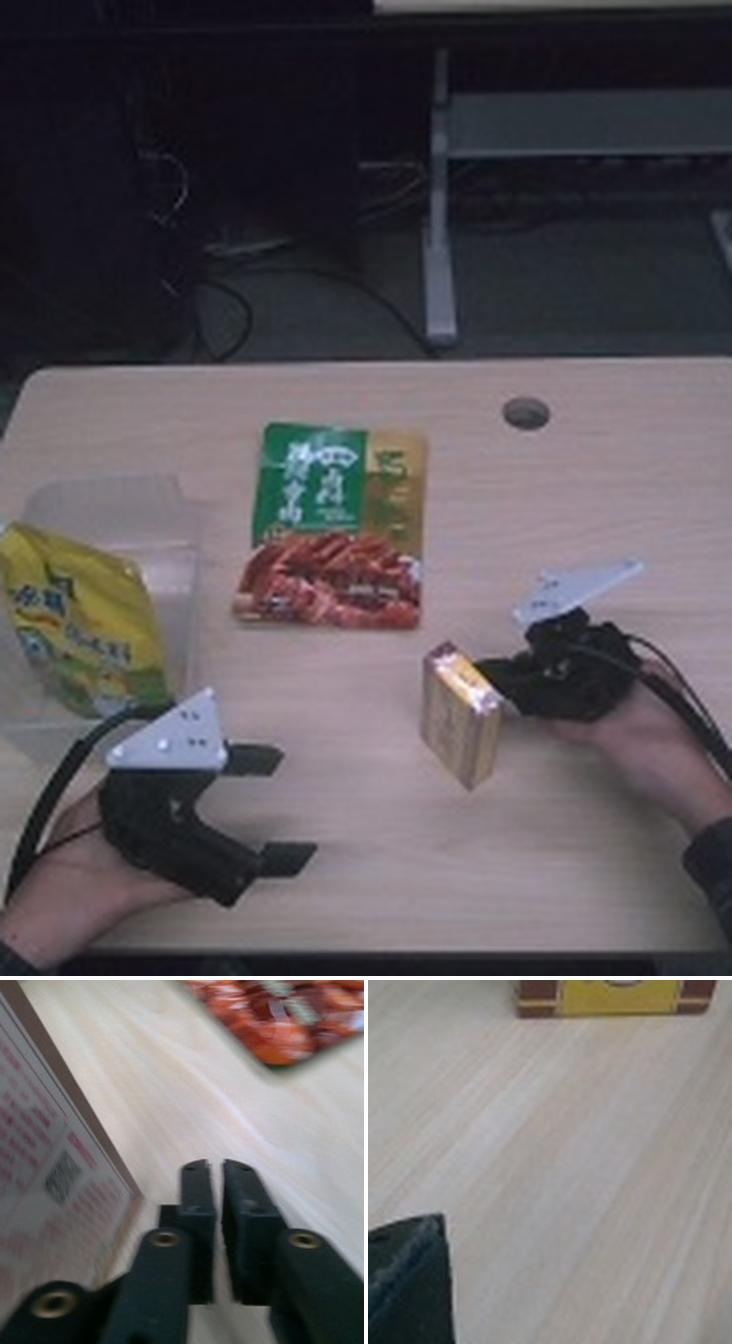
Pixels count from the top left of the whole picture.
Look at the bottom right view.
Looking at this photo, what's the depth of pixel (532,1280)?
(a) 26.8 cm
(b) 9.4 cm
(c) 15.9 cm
c
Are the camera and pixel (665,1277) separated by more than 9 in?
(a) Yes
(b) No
b
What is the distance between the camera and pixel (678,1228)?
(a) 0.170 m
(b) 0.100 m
a
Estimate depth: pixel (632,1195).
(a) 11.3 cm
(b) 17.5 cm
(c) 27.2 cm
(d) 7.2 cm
b
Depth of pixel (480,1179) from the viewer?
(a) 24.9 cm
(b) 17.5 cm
b
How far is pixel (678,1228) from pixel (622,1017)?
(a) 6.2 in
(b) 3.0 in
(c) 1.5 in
b
